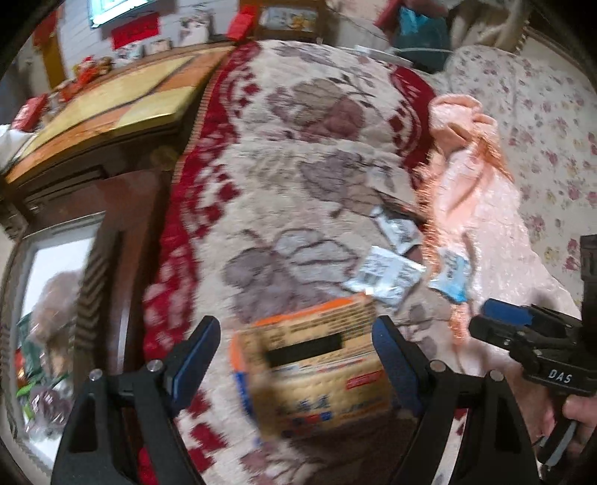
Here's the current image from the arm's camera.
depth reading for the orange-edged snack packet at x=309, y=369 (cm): 15.4
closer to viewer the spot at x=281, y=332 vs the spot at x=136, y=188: spot at x=281, y=332
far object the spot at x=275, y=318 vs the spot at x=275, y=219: spot at x=275, y=219
